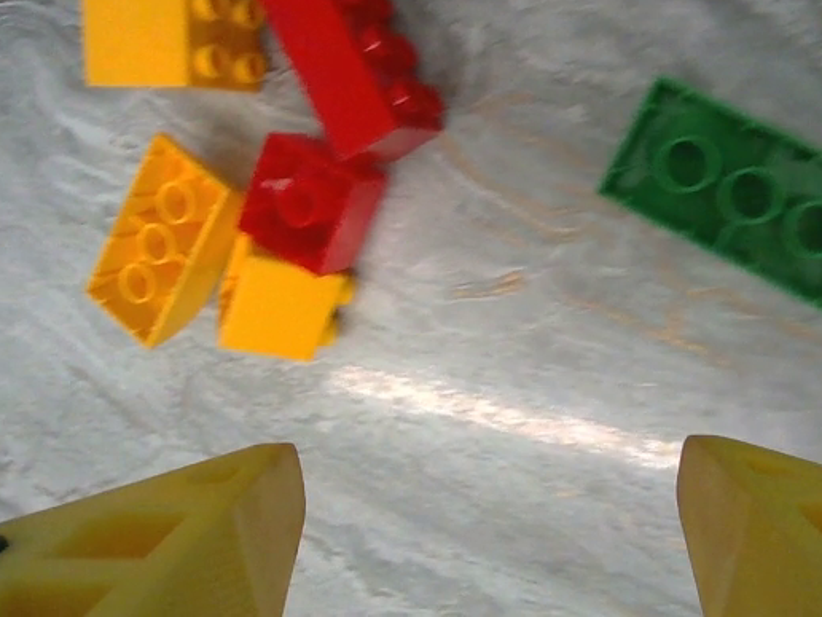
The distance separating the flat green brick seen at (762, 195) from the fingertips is 4 inches.
